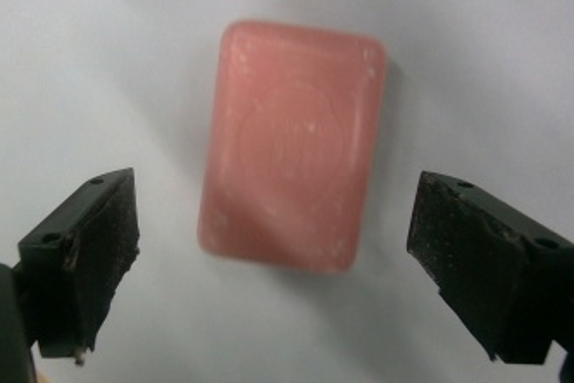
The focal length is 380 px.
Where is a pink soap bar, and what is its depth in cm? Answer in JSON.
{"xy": [292, 145], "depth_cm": 11.7}
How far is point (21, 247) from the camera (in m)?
0.063
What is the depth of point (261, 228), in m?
0.121
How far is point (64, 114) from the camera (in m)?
0.152
